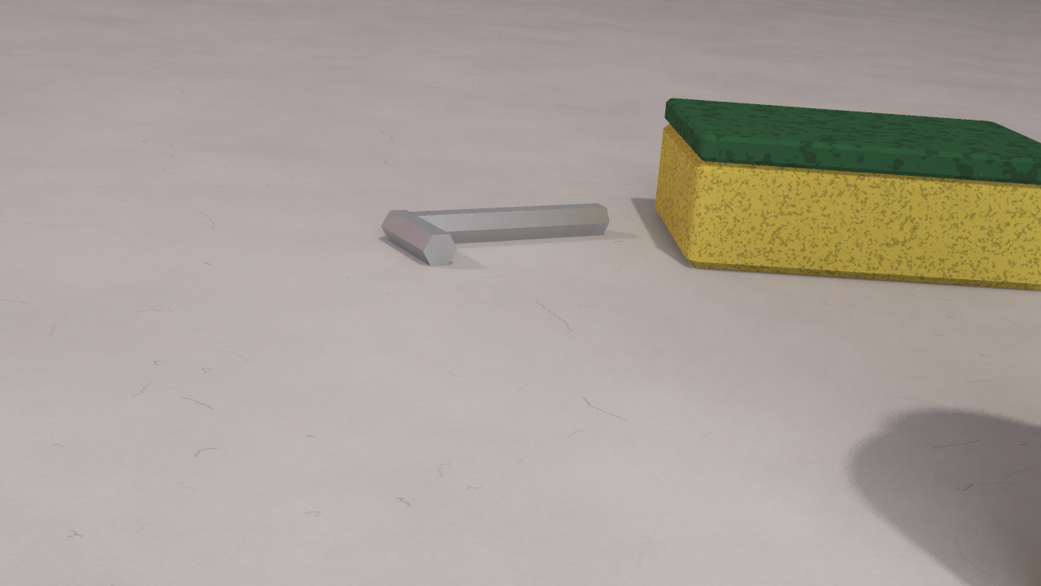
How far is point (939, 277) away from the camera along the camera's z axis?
0.318 m

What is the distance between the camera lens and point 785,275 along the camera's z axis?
31.7cm

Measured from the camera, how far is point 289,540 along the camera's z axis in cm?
17.2

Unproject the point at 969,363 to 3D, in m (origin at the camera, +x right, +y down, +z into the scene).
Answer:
(0.086, 0.013, 0.264)

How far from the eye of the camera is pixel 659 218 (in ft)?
1.193

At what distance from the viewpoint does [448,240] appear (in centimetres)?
30.1

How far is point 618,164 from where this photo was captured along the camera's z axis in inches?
17.01

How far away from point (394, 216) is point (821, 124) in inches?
4.20

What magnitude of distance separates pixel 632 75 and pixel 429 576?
0.511 m

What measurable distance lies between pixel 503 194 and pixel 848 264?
0.335ft

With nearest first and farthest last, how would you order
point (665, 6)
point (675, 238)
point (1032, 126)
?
point (675, 238) → point (1032, 126) → point (665, 6)

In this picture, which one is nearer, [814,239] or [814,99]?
[814,239]

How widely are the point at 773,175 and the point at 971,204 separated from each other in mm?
46

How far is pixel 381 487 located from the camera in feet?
0.622

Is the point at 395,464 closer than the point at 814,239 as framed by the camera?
Yes

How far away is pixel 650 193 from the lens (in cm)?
39.4

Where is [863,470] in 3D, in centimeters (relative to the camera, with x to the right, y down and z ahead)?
(5.2, 2.7, 20.9)
